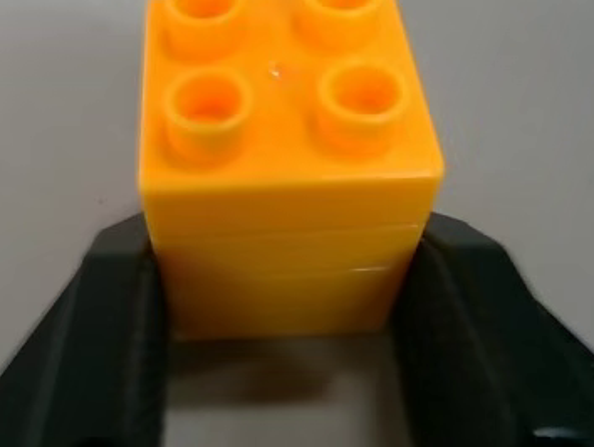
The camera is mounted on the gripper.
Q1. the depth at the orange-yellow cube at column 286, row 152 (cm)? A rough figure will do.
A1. 7 centimeters from the camera.

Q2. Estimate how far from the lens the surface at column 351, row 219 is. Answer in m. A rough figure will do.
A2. Maybe 0.08 meters.

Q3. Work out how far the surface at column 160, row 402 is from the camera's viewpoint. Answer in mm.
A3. Approximately 80 millimeters.

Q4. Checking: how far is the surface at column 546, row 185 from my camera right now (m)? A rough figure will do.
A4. Around 0.10 meters.

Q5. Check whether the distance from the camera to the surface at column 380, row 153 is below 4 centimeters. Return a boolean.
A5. False

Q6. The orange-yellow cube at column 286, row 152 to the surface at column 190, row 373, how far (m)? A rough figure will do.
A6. 0.03 meters

